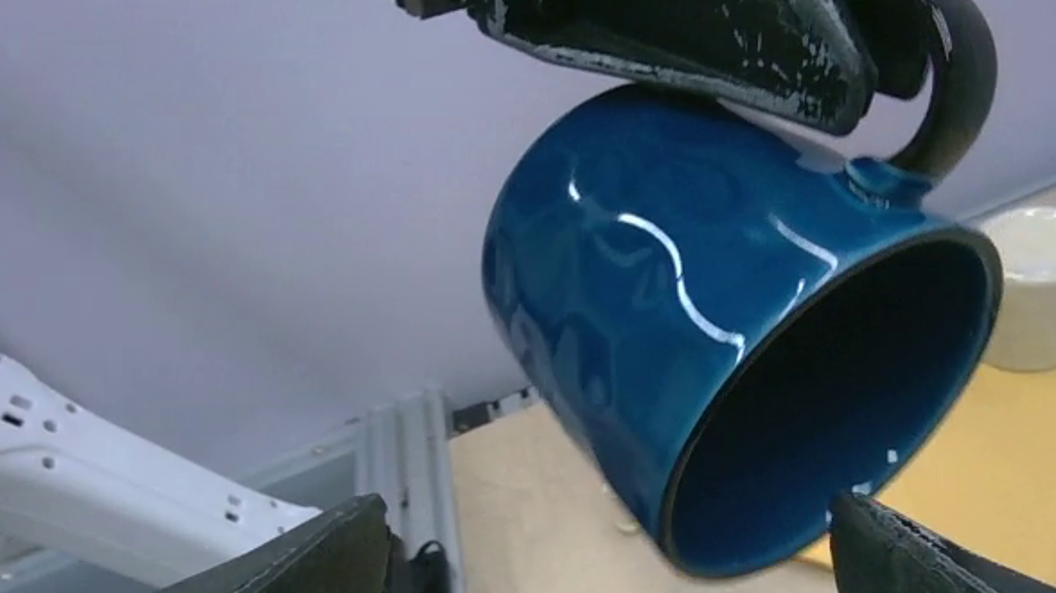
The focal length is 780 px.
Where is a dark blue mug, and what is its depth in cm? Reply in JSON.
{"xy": [740, 306], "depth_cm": 12.6}
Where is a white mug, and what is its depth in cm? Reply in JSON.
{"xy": [1047, 238], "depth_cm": 52.5}
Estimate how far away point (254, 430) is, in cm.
73.7
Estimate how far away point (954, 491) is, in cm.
52.0
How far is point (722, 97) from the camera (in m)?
0.152
